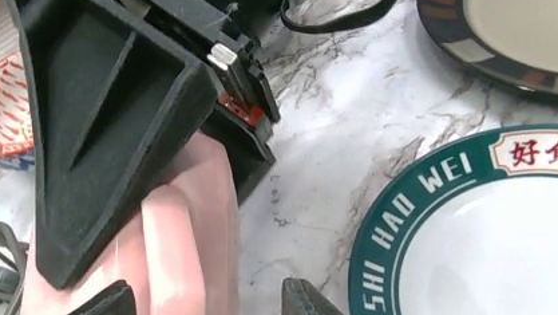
Which side of the fingers is the pink mug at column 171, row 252 on, and how far over? Tell me briefly.
Answer: 0.9 cm left, more or less.
